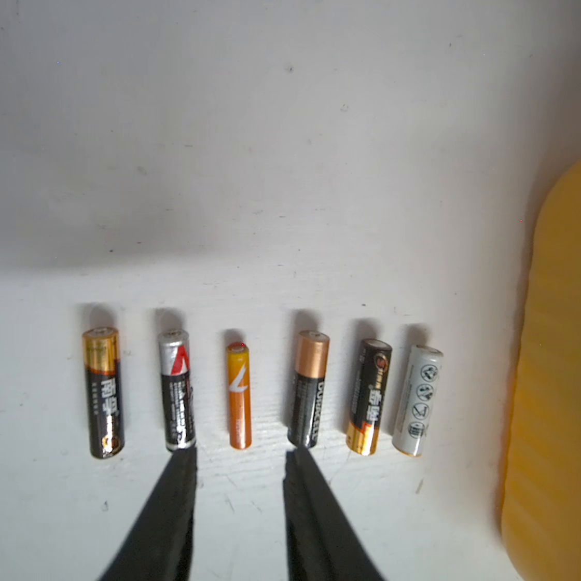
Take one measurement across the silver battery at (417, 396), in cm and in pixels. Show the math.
True size ≈ 5.0 cm
Edges: (405, 454), (428, 347)
Size in pixels = √((428 - 405)² + (454 - 347)²) = 109 px
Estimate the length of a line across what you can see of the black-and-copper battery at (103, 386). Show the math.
True size ≈ 5.0 cm
Edges: (99, 328), (108, 457)
Size in pixels = √((108 - 99)² + (457 - 328)²) = 129 px
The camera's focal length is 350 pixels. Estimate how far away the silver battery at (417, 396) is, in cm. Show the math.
Depth = focal length × true size / size in pixels = 350 × 5.0 / 109 = 16.1 cm
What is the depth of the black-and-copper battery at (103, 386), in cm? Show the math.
Depth = focal length × true size / size in pixels = 350 × 5.0 / 129 = 13.6 cm
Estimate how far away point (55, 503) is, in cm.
15.6
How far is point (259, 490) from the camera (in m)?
0.171
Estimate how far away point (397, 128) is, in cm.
15.7
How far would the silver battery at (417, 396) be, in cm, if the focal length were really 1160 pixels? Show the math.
Depth = focal length × true size / size in pixels = 1160 × 5.0 / 109 = 53.2 cm
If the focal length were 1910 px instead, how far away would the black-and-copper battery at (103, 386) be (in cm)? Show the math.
Depth = focal length × true size / size in pixels = 1910 × 5.0 / 129 = 74.0 cm
